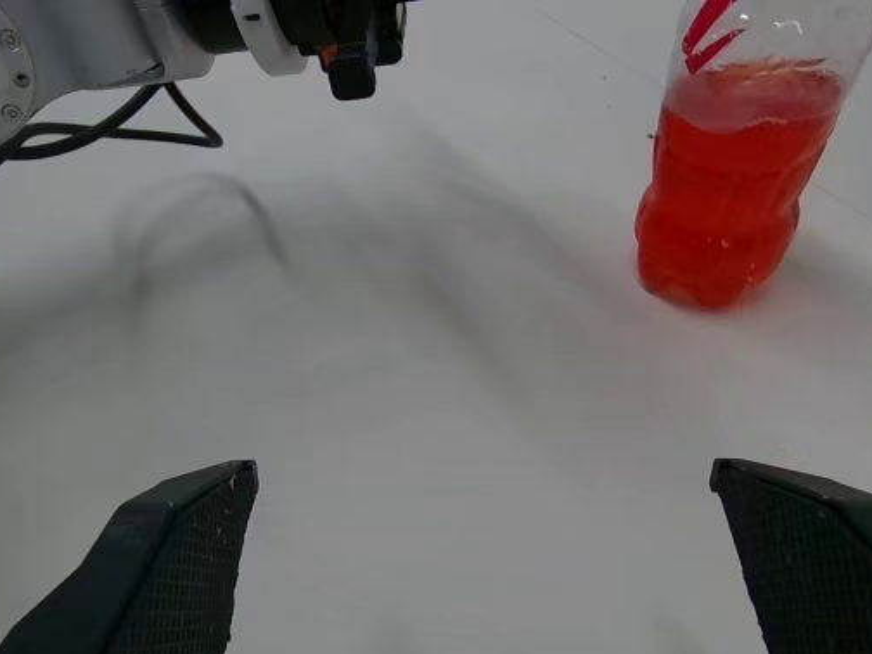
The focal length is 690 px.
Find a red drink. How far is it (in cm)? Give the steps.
Location: (730, 192)
Edges: (658, 125), (818, 161)
Size in pixels = √((818 − 658)² + (161 − 125)²) = 164 px
Real size ≈ 5.4 cm
Depth = focal length × real size / size in pixels = 690 × 5.4 / 164 = 22.7 cm
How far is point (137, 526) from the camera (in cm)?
7.4
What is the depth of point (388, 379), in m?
0.261
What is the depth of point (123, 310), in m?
0.299
